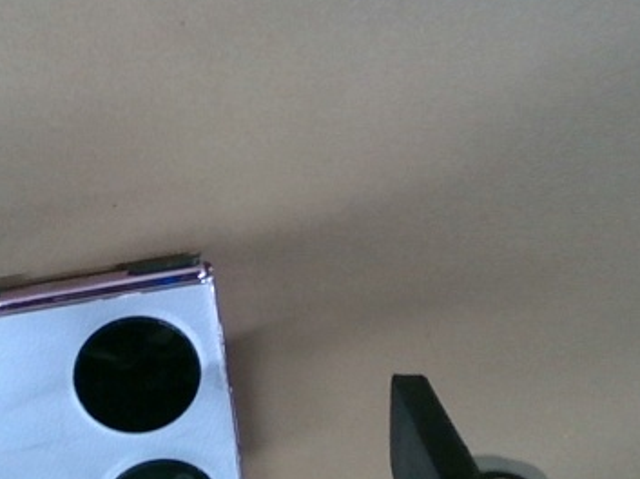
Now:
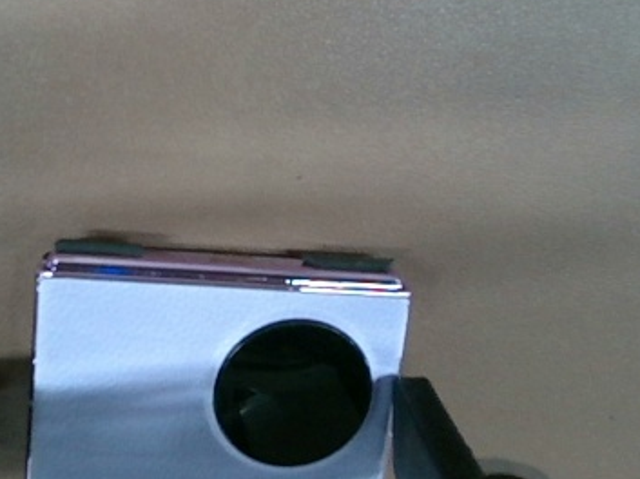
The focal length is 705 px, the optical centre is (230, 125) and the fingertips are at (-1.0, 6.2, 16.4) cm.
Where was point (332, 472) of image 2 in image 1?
[187, 429]
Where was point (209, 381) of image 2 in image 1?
[69, 380]
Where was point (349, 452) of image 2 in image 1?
[195, 411]
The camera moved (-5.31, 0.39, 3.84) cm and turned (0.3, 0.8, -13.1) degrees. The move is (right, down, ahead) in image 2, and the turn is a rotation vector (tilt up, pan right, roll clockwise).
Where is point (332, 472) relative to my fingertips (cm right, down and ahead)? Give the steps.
Match in image 1: (187, 429)
Lens distortion: small
With the camera's turn undone = (187, 429) rotated by (-0.3, -0.8, 13.1) degrees = (109, 415)
Shift in x = 109 − 332 = -223 px
Pixels from centre = 109 − 230 = -121 px
Depth = (focal length × move right − pixels from centre × move ahead) ÷ shift = (705 × (-5.31) − (-121) × 3.84) ÷ (-223) = (-3743.55 − (-464.64)) ÷ (-223) = -3278.91 ÷ (-223) = 14.7 cm
Right of the camera = (x − centre x) × depth ÷ focal length = (332 − 230) × 14.7 ÷ 705 = 2.1 cm
Down from the camera = (y − centre y) × depth ÷ focal length = (472 − 125) × 14.7 ÷ 705 = 7.2 cm
Offset = (right, down, depth) − fingertips = (2.1, 7.2, 14.7) − (-1.0, 6.2, 16.4) = (3.1, 1.0, -1.7) cm
Is that point where the fingertips would close? maybe
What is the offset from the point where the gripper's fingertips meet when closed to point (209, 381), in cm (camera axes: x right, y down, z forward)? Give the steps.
Match in image 1: (69, 380)
Lens distortion: small
With the camera's turn undone = (69, 380) rotated by (-0.3, -0.8, 13.1) degrees = (4, 341)
Shift in x = 4 − 209 = -205 px
Pixels from centre = 4 − 230 = -226 px
Depth = (focal length × move right − pixels from centre × move ahead) ÷ shift = (705 × (-5.31) − (-226) × 3.84) ÷ (-205) = (-3743.55 − (-867.84)) ÷ (-205) = -2875.71 ÷ (-205) = 14.0 cm
Right of the camera = (x − centre x) × depth ÷ focal length = (209 − 230) × 14.0 ÷ 705 = -0.4 cm
Down from the camera = (y − centre y) × depth ÷ focal length = (381 − 125) × 14.0 ÷ 705 = 5.1 cm
Offset = (right, down, depth) − fingertips = (-0.4, 5.1, 14.0) − (-1.0, 6.2, 16.4) = (0.6, -1.1, -2.4) cm
Is that point where the fingertips would close? maybe
